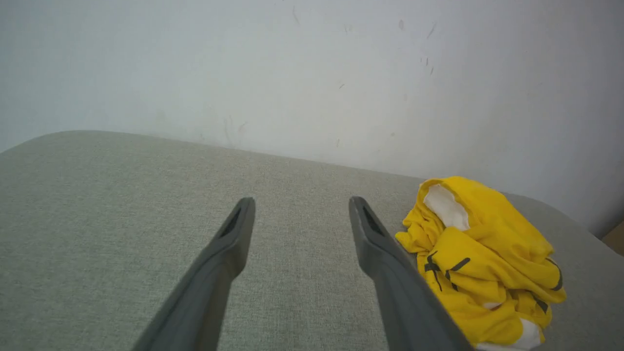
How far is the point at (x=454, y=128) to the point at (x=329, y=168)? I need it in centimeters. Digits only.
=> 36.2
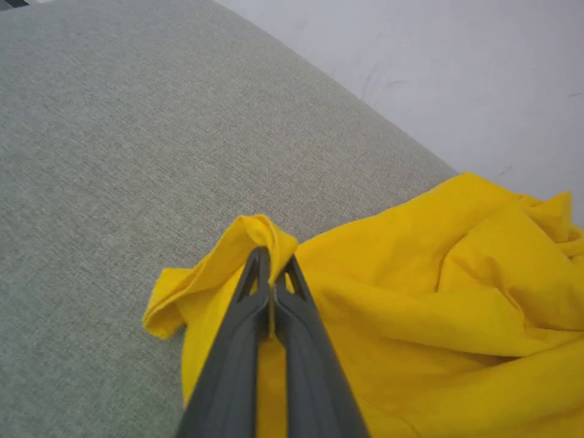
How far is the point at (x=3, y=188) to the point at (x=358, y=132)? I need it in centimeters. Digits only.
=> 27.6
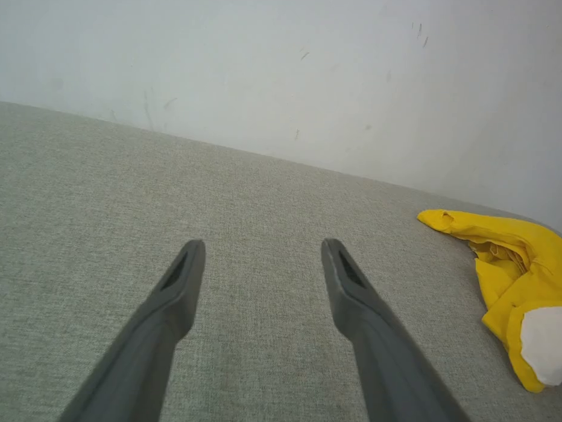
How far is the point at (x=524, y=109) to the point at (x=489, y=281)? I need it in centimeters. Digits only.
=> 46.7
